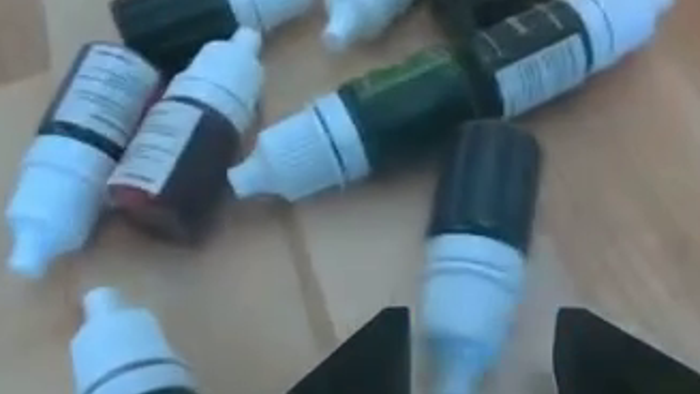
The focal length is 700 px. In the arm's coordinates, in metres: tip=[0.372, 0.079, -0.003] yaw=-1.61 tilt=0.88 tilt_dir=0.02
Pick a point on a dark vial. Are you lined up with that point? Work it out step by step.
Dark vial: at (476, 243)
Going straight down, the gripper lands at: (484, 332)
Offset right in the image: about -0.001 m
Offset up in the image: about 0.015 m
Image right, in the arm's axes = (cos(yaw), sin(yaw)) = (cos(-1.61), sin(-1.61)) = (-0.039, -0.999)
Image up, in the arm's axes = (-sin(yaw), cos(yaw)) = (0.999, -0.039)
Move = offset right * image right + offset up * image up = -0.001 * (-0.039, -0.999) + 0.015 * (0.999, -0.039) = (0.015, 0.000) m
Goal = tip + move = (0.372, 0.079) + (0.015, 0.000) = (0.387, 0.079) m
Length of the move = sqrt(0.015^2 + 0.000^2) = 0.015 m
Lined up (within 0.02 m)? 0.015 < 0.02, so yes
